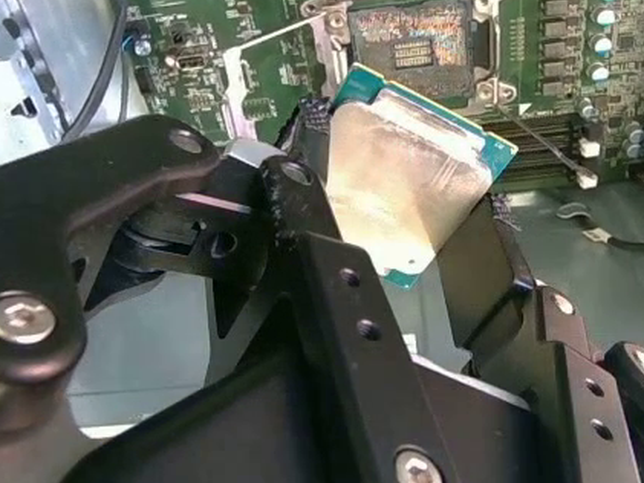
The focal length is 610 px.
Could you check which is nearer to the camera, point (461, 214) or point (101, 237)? point (101, 237)
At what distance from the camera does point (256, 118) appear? 32.7 centimeters, roughly.
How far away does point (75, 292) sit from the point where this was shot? Approximately 6.9 centimeters.
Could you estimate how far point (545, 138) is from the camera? The depth is 31.8 centimeters.
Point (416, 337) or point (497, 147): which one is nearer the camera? Should be point (497, 147).
